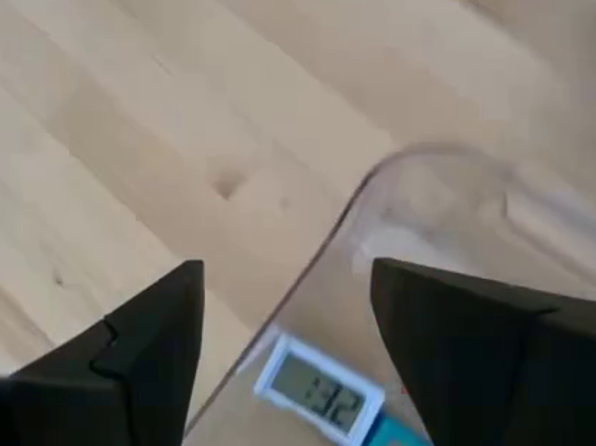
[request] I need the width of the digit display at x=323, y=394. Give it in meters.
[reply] 0.035 m
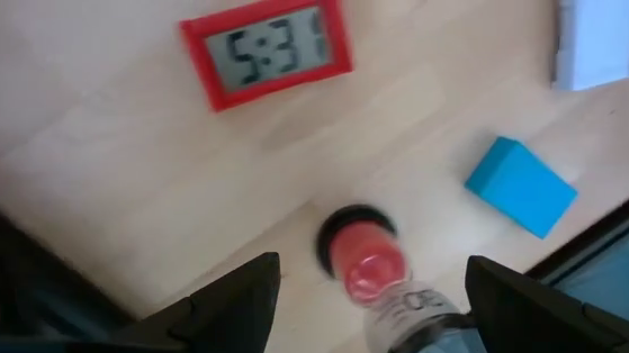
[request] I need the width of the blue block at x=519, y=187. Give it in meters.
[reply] 0.035 m
